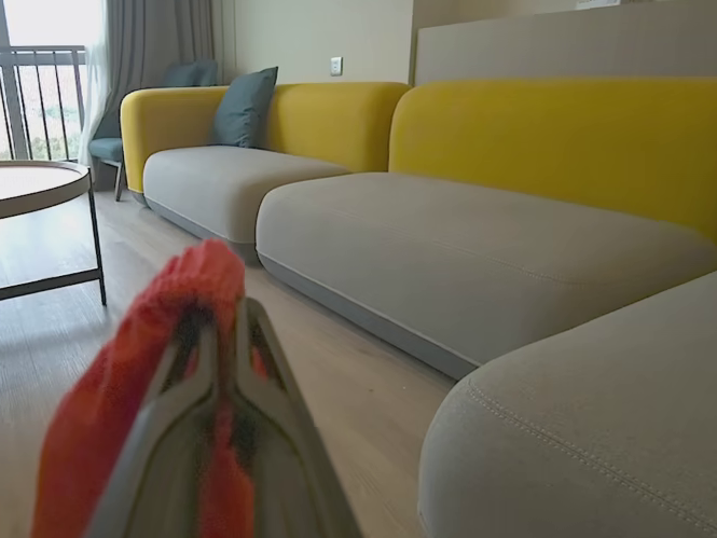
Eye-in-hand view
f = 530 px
Query: What distance is the spot at pixel <219, 220> from the camera at? Tell me briefly.
Result: I'd say 191 cm.
Query: Need depth of the spot at pixel <402, 84> from the camera. Tell me briefly.
Result: About 203 cm.
Query: What distance is there between the spot at pixel <402, 84> and the spot at pixel <381, 35>? Tell me briefly.
Result: That's roughly 42 cm.
Query: does the spot at pixel <391, 262> exceed 200 cm in distance from the camera
(Y/N)
Result: N.
Query: So how far away from us is the spot at pixel <33, 217> in this picture? Tell me briefly.
Result: It's about 245 cm away.
Query: Is the spot at pixel <253, 126> more distant from the camera than 430 cm? (Y/N)
Result: N.
Query: The spot at pixel <381, 35> — depth? Tell me briefly.
Result: That's 229 cm.
